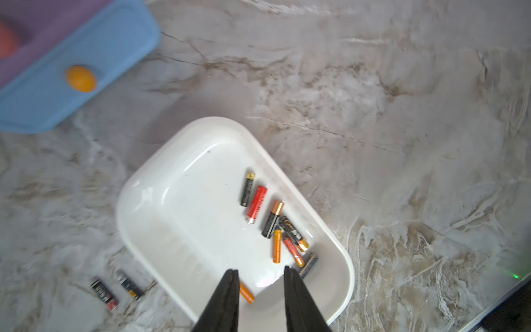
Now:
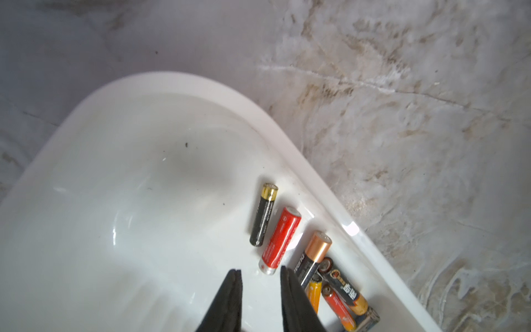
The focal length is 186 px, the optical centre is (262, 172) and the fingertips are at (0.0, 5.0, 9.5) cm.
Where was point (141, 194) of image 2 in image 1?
[181, 178]
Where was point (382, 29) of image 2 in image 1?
[299, 103]
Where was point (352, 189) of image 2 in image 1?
[294, 176]
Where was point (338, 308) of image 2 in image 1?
[291, 248]
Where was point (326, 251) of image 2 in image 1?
[282, 208]
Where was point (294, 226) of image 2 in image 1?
[264, 193]
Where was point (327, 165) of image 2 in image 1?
[281, 163]
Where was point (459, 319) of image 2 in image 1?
[370, 263]
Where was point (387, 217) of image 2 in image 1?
[315, 193]
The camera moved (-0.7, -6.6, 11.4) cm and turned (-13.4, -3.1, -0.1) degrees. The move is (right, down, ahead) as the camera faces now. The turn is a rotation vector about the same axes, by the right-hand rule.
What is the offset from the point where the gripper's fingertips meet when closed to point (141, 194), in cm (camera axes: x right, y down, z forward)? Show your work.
Same point in image 1: (181, 178)
Lens distortion: small
With the camera's turn undone = (181, 178) rotated by (13.4, 3.1, 0.1) degrees = (191, 134)
Disparity in y = 134 - 194 = -60 px
Pixels from centre = 134 - 172 = -38 px
Depth = (focal length × move down - pixels from centre × move ahead) / disparity = (186 × (-6.6) - (-38) × 11.4) / (-60) = (-1227.6 - (-433.2)) / (-60) = -794.4 / (-60) = 13.2 cm
Right of the camera ≈ -8.5 cm
Down from the camera ≈ 1.4 cm
Offset = (right, down, depth) - fingertips = (-8.5, 1.4, 13.2) - (0.0, 5.0, 9.5) = (-8.5, -3.6, 3.7) cm
Between the fingers? no
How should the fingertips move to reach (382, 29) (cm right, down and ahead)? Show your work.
Same point in image 1: (299, 103)
Lens distortion: small
With the camera's turn undone = (299, 103) rotated by (13.4, 3.1, 0.1) degrees = (315, 46)
Disparity in x = 315 - 382 = -67 px
Pixels from centre = 315 - 262 = 53 px
Depth = (focal length × move right - pixels from centre × move ahead) / disparity = (186 × (-0.7) - 53 × 11.4) / (-67) = (-130.2 - 604.2) / (-67) = -734.4 / (-67) = 11.0 cm
Right of the camera ≈ 7.1 cm
Down from the camera ≈ -8.0 cm
Offset = (right, down, depth) - fingertips = (7.1, -8.0, 11.0) - (0.0, 5.0, 9.5) = (7.1, -13.0, 1.5) cm
Between the fingers? no
